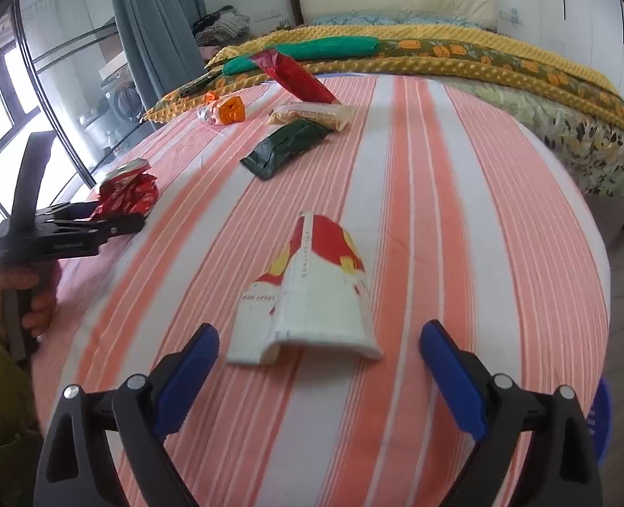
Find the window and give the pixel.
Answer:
[2, 116]

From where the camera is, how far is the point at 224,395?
110 mm

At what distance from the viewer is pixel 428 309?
119 mm

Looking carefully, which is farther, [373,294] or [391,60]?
[391,60]

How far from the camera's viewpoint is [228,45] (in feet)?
5.377

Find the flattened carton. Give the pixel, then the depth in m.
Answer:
(306, 300), 0.105 m

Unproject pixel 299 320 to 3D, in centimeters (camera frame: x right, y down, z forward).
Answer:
(-0.5, 2.5, 9.8)

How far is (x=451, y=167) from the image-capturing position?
0.184 metres

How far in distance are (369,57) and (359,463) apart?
0.594m

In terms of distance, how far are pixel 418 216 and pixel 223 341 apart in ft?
0.451

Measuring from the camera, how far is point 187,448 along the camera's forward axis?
9.3cm

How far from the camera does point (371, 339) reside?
10.3 cm

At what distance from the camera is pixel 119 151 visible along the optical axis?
196.7 centimetres

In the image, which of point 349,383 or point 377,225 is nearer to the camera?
point 349,383

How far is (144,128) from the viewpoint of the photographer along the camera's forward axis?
1.589 m

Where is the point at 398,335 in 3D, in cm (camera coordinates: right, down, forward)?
(4.1, 3.8, 11.5)

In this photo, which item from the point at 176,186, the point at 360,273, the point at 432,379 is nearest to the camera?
the point at 432,379

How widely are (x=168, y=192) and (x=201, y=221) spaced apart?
0.086 m

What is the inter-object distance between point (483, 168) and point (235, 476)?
26.5cm
